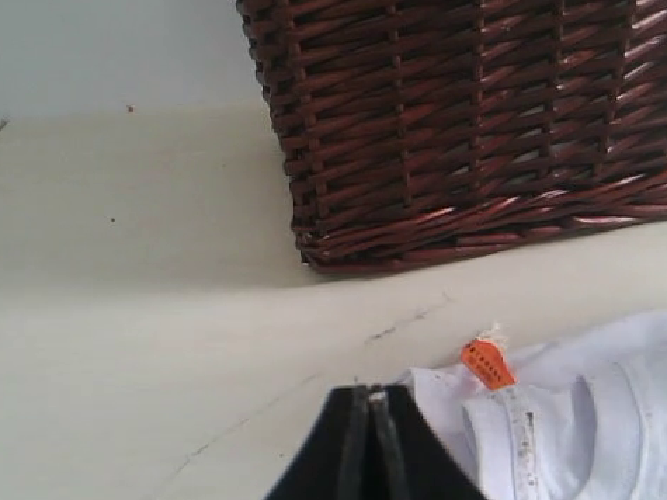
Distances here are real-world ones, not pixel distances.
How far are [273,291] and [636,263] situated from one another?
0.22m

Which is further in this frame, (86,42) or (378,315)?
(86,42)

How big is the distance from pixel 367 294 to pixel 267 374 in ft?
0.26

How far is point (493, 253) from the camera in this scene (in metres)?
0.42

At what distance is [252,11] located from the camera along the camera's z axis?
0.34 m

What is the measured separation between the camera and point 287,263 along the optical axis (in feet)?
1.46

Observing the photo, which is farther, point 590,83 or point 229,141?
point 229,141

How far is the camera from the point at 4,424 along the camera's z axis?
1.184ft

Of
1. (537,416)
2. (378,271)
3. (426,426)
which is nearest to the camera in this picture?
(426,426)

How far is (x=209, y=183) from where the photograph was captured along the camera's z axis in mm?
544

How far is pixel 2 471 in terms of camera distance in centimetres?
33.6

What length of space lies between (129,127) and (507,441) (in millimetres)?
477

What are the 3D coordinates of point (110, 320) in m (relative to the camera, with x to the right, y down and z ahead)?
(-0.133, 0.042, 0.419)

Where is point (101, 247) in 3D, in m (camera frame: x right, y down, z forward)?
(-0.160, -0.001, 0.487)

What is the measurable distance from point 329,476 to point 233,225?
0.41 m

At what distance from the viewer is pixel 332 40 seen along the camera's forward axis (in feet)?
1.10

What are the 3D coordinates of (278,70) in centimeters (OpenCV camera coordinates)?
(-2.7, -9.0, 35.1)

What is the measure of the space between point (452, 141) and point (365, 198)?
57mm

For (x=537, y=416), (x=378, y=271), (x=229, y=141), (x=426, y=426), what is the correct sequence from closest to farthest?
(x=426, y=426) → (x=537, y=416) → (x=378, y=271) → (x=229, y=141)

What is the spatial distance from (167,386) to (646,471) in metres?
0.23

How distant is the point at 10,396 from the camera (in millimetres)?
377

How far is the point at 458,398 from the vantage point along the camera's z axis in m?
0.33

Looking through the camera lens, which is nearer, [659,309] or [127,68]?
[659,309]
